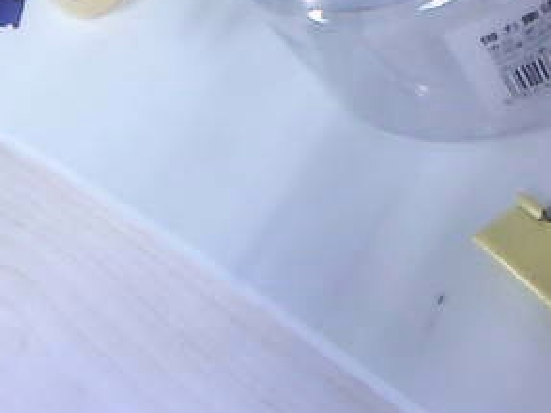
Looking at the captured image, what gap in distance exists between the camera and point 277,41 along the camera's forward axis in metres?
0.254

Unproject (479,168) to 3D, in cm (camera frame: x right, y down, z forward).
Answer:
(4.8, -0.9, 20.7)

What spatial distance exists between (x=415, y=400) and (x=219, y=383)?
10.6 centimetres

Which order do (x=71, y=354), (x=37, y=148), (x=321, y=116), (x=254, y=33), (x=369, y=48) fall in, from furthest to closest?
(x=71, y=354), (x=37, y=148), (x=254, y=33), (x=321, y=116), (x=369, y=48)

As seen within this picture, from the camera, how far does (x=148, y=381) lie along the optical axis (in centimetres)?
30.1

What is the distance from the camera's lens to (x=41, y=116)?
0.290 m

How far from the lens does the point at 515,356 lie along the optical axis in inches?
7.36

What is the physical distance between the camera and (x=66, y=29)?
0.303 metres

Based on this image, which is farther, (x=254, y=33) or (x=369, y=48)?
(x=254, y=33)

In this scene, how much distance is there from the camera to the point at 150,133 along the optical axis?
0.264 meters

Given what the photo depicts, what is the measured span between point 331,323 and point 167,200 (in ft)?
0.216

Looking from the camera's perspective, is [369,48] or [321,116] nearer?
[369,48]

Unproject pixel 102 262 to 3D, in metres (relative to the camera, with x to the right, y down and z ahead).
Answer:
(-0.065, 0.021, 0.331)

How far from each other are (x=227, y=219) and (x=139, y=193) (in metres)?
0.034

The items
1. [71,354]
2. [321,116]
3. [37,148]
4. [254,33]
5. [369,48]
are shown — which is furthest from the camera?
[71,354]

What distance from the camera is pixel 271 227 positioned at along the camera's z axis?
230 mm

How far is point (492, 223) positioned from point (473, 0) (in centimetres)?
5.5

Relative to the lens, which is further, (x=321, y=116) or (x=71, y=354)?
(x=71, y=354)

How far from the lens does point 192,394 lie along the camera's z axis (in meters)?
0.291

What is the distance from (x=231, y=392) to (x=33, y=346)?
0.089 meters

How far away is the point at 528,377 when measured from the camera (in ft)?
0.604

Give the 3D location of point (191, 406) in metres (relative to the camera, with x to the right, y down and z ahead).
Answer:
(-0.027, 0.064, 0.290)

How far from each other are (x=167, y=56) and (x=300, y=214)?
79 mm
